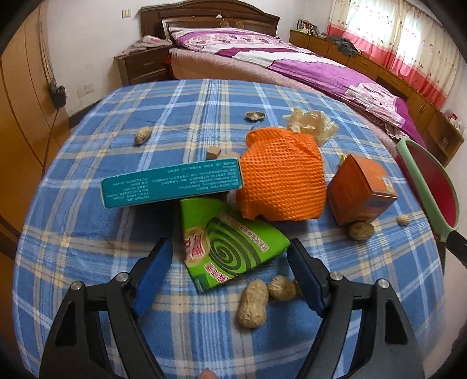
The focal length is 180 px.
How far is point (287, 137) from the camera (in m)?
0.13
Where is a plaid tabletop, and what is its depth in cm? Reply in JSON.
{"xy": [87, 233], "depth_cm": 11.5}
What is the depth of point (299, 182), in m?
0.12
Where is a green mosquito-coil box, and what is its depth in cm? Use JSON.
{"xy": [230, 250], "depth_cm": 11.2}
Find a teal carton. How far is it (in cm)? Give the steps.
Pixel: (172, 183)
Opposite edges: (168, 166), (173, 199)
Apparent size = √((173 − 168)² + (199 − 166)²) = 33 px
True size ≈ 1.9 cm
Depth = focal length × true size / apparent size = 180 × 1.9 / 33 = 10.4 cm
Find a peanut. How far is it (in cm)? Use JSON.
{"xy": [253, 303], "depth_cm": 9.1}
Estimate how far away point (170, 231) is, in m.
0.13
